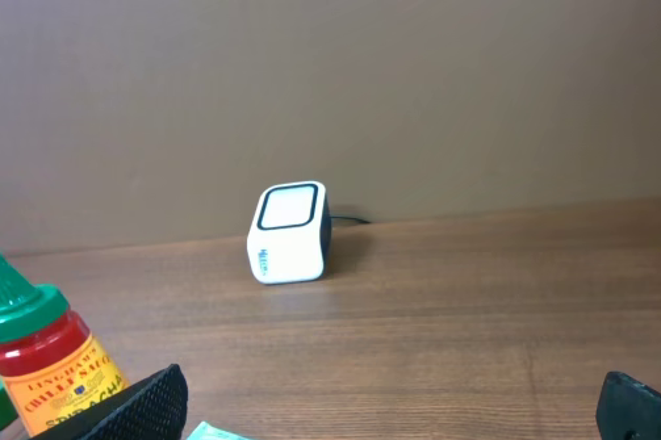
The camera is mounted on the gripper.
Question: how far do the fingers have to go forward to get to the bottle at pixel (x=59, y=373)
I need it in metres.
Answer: 0.107 m.

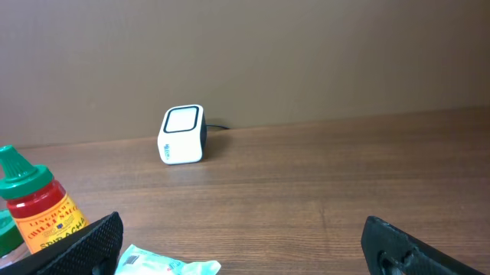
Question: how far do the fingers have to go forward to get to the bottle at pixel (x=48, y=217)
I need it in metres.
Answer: 0.107 m.

